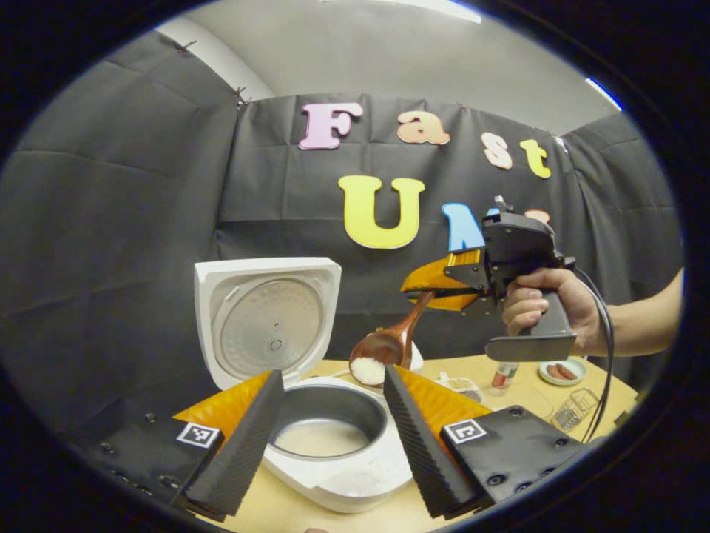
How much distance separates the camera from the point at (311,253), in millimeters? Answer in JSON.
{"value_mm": 941}
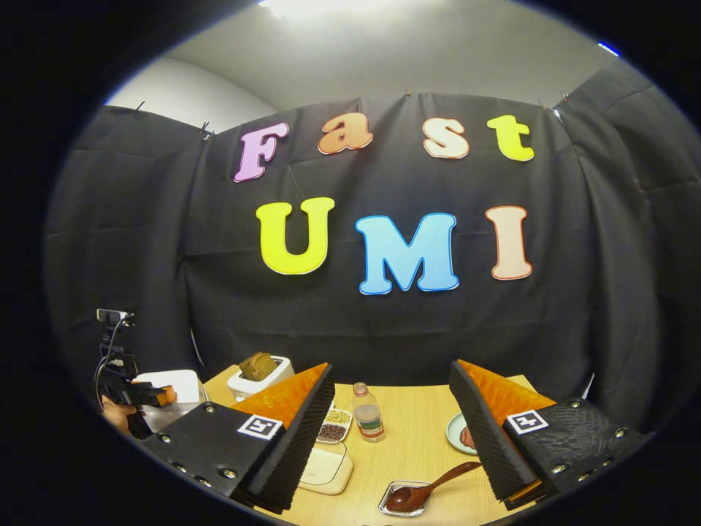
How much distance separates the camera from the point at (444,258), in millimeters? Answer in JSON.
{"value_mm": 793}
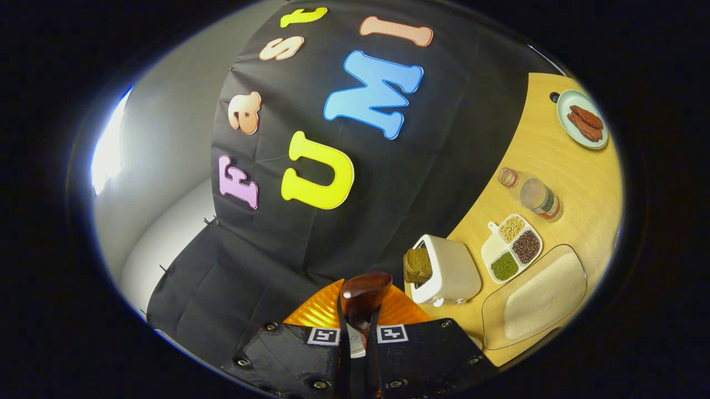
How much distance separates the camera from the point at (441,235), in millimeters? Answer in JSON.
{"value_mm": 759}
